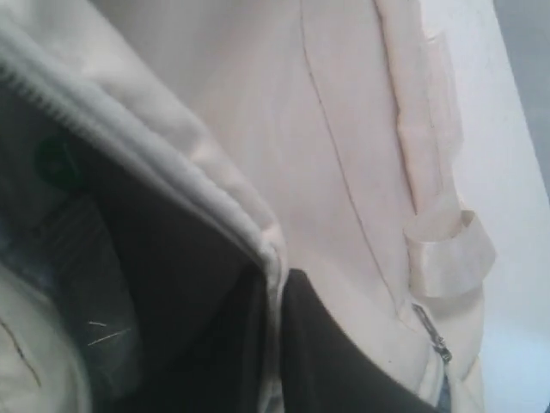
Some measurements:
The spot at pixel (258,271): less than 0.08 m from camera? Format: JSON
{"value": false}
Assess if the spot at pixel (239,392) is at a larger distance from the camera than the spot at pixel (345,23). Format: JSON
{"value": false}
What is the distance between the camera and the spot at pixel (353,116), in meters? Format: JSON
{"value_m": 0.246}
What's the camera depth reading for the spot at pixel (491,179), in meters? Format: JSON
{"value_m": 0.464}
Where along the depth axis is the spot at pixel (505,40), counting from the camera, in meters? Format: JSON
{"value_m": 0.475}
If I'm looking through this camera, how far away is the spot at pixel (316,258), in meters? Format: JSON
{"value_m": 0.215}
